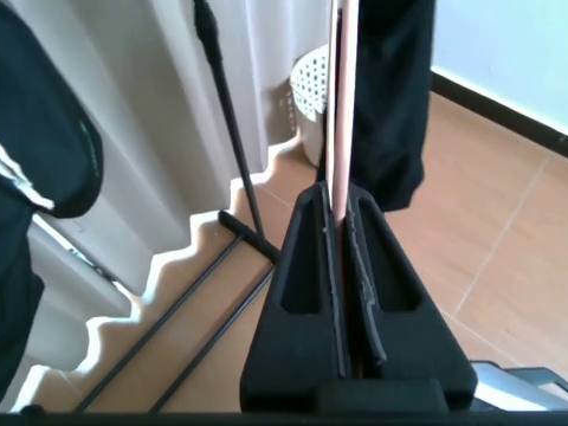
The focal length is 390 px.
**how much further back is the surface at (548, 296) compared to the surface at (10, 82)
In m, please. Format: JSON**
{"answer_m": 0.628}

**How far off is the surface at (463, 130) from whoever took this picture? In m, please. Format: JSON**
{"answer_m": 1.530}

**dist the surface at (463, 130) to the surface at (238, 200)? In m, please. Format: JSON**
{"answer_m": 0.943}

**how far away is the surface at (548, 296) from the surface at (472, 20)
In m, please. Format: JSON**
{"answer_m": 0.972}

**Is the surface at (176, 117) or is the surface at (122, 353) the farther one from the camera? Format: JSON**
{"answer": "surface at (122, 353)"}

